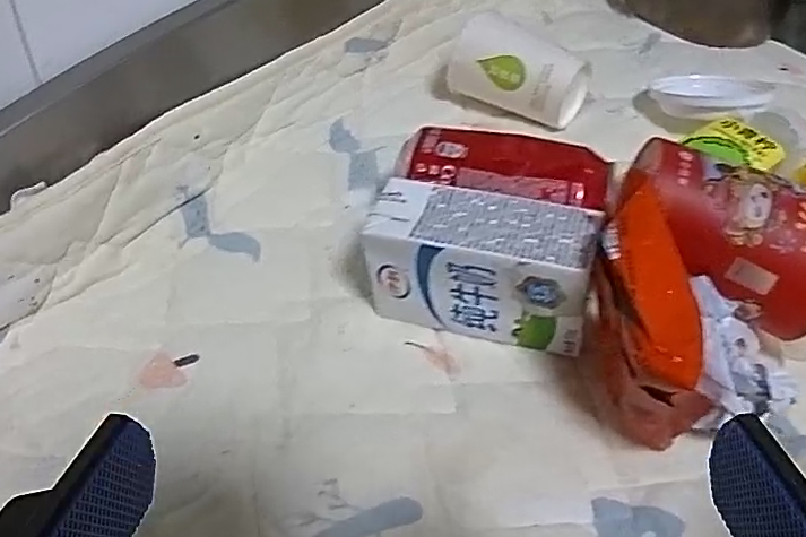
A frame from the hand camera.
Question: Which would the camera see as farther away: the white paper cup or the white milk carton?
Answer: The white paper cup

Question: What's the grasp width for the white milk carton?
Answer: About 7.3 centimetres

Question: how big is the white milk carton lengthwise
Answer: About 10.5 centimetres

